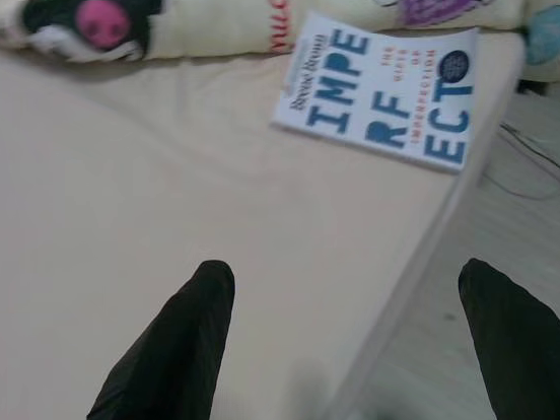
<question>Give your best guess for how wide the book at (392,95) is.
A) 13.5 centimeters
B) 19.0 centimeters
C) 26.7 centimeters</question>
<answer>B)</answer>
